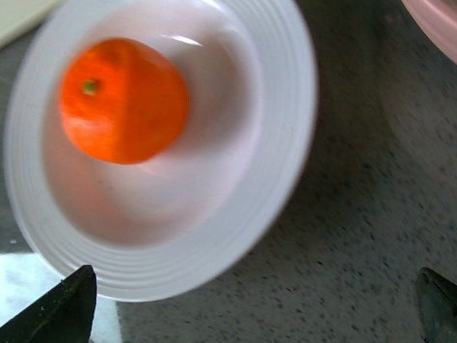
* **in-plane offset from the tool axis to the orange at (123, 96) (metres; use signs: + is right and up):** [-0.06, +0.01]
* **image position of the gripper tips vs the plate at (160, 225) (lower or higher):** lower
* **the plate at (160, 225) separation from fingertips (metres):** 0.14
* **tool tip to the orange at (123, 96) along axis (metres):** 0.12
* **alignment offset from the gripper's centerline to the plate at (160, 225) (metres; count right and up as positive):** [-0.05, -0.07]
